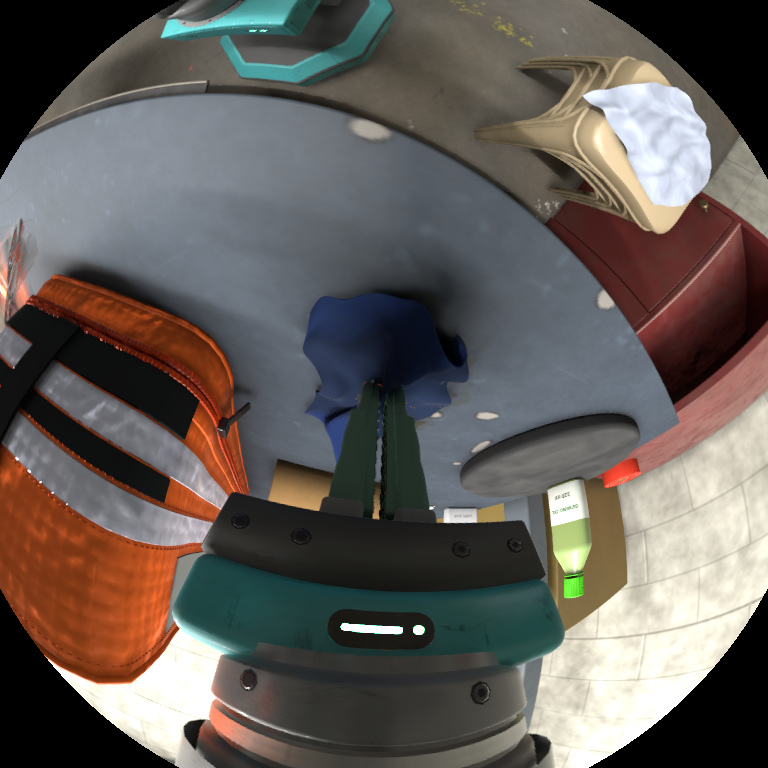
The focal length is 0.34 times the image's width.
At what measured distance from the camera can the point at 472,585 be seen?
42 mm

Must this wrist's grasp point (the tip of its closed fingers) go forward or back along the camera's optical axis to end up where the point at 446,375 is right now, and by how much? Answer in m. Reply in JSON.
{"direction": "back", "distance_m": 0.024}

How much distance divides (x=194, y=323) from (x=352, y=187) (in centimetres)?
12.5

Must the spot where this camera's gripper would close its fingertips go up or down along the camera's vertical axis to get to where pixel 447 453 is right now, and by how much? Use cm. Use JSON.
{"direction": "down", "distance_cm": 6.2}

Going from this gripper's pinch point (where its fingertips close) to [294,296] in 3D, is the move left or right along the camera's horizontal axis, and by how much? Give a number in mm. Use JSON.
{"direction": "left", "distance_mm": 42}

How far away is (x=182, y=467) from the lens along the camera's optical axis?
0.110 metres

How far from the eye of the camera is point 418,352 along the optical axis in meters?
0.110

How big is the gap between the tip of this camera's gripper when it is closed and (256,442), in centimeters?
19.3

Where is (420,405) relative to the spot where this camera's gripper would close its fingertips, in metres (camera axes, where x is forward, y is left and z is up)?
(0.012, -0.027, -0.007)

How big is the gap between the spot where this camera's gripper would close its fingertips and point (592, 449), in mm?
221

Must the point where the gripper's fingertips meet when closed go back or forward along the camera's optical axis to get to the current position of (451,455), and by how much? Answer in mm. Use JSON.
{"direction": "forward", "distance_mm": 87}

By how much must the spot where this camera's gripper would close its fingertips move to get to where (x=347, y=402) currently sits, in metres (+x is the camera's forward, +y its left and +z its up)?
(0.013, 0.024, -0.005)

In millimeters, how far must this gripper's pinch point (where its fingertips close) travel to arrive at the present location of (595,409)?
183

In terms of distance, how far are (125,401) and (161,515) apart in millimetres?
59

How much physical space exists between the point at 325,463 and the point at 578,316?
0.295 meters

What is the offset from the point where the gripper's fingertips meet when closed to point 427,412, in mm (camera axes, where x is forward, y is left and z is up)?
(18, -33, -13)

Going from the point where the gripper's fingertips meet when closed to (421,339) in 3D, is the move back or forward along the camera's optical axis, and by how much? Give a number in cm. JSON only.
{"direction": "back", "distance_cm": 6.1}

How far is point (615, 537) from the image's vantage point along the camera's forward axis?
47.5 centimetres

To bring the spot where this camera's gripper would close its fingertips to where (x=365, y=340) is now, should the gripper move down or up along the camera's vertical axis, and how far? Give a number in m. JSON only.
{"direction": "up", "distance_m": 0.030}

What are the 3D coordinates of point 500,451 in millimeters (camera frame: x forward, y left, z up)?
(215, -105, -61)
